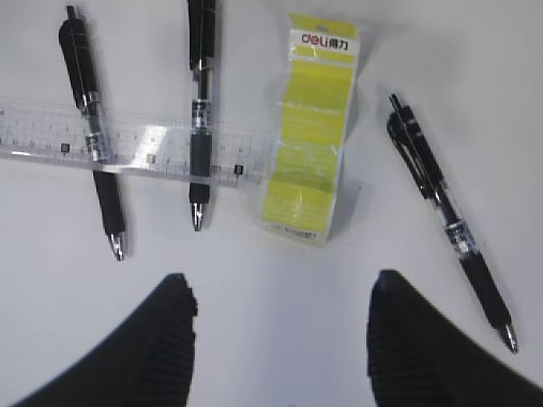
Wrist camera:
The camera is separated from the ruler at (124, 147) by 12 in.
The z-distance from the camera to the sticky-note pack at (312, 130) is 11 in.
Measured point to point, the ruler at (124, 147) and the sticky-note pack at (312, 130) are 4 in apart.
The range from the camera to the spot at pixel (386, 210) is 11 in.
